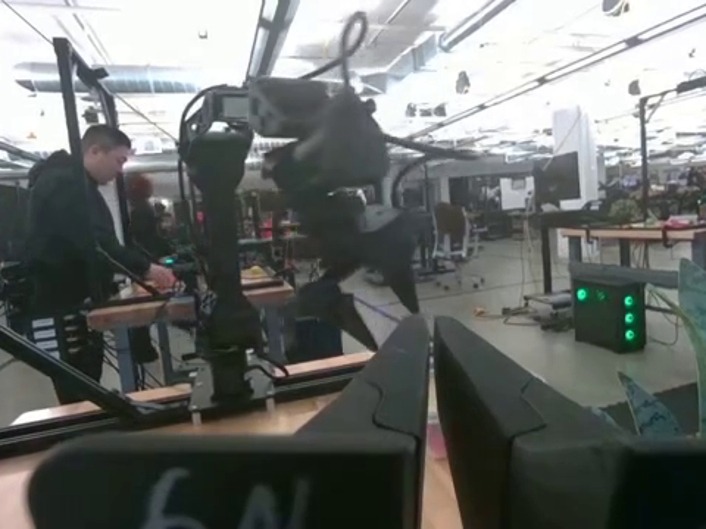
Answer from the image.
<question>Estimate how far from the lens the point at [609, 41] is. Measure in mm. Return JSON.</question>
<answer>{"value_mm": 4232}</answer>
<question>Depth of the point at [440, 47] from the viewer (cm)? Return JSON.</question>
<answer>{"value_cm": 483.0}</answer>
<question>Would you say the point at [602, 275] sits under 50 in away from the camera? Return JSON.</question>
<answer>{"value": false}</answer>
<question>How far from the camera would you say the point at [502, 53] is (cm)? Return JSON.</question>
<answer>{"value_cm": 463.1}</answer>
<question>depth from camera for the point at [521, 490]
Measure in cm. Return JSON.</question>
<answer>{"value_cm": 5.5}</answer>
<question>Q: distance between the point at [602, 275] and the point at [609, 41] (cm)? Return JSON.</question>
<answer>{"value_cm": 270.4}</answer>
